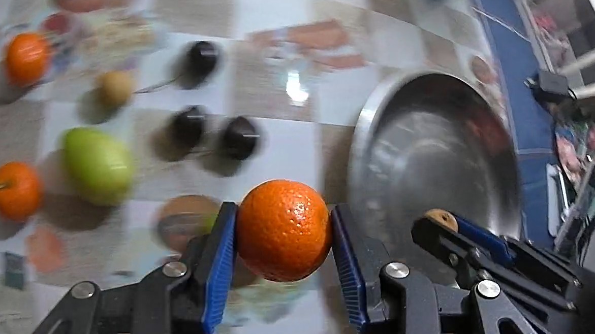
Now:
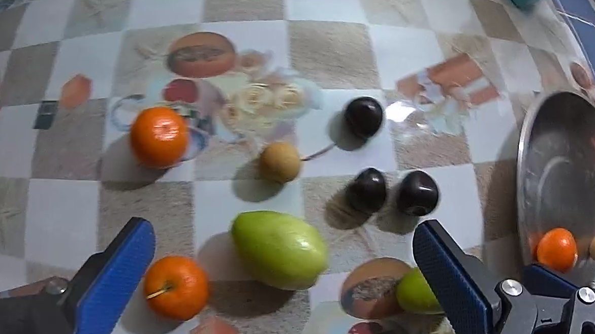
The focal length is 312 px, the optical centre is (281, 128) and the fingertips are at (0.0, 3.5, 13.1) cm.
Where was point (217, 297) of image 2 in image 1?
[49, 208]
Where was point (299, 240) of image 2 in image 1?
[105, 155]
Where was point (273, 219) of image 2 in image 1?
[90, 135]
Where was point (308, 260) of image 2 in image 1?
[109, 173]
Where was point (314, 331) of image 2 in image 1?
[126, 255]
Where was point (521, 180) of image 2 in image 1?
[362, 146]
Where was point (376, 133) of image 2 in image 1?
[211, 76]
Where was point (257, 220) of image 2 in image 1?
[77, 134]
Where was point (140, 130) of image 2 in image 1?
[11, 52]
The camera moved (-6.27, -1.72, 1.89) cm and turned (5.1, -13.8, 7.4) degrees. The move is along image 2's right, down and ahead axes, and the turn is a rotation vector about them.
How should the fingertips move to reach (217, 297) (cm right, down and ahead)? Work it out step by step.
In image 1: (49, 208)
Lens distortion: too large to triangulate
Depth by eye ≈ 16.2 cm
Right of the camera ≈ -3.8 cm
Down from the camera ≈ 10.0 cm
Offset = (right, down, depth) - fingertips = (-3.8, 10.0, 16.2) - (0.0, 3.5, 13.1) = (-3.8, 6.5, 3.1) cm
If I closed now, would that point be between the fingertips? no
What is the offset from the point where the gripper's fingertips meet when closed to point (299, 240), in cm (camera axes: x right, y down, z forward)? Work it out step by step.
In image 1: (105, 155)
Lens distortion: too large to triangulate
Depth by eye ≈ 14.7 cm
Right of the camera ≈ 0.9 cm
Down from the camera ≈ 5.5 cm
Offset = (right, down, depth) - fingertips = (0.9, 5.5, 14.7) - (0.0, 3.5, 13.1) = (0.9, 2.0, 1.6) cm
If I closed now, would that point be between the fingertips? no
